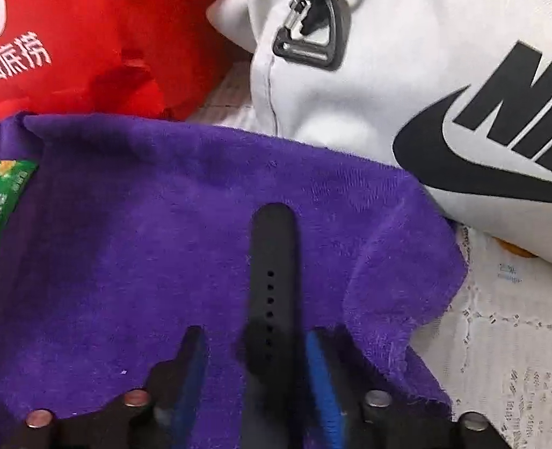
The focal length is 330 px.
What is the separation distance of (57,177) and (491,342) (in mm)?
281

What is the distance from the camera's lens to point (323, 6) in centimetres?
11.4

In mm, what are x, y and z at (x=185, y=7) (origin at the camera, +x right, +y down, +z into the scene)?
(-54, -138, 170)

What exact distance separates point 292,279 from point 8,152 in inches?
10.08

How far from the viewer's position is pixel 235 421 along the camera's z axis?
11.7 cm

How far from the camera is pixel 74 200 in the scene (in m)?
0.185

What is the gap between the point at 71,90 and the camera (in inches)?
6.79

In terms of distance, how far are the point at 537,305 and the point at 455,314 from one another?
54mm

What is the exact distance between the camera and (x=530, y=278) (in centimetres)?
13.6

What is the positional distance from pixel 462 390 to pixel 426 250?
0.067 meters

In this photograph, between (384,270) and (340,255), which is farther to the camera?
(340,255)

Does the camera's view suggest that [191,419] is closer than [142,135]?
Yes

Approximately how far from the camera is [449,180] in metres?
0.125

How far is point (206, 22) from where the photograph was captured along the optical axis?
19.5 centimetres

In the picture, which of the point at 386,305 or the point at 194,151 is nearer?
the point at 386,305

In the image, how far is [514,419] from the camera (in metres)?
0.102

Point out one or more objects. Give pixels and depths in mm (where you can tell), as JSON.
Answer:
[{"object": "tablecloth", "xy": [546, 370]}, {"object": "black logo", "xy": [492, 101], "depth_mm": 95}]

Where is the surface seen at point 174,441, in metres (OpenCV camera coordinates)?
(-0.023, 0.051, 0.063)
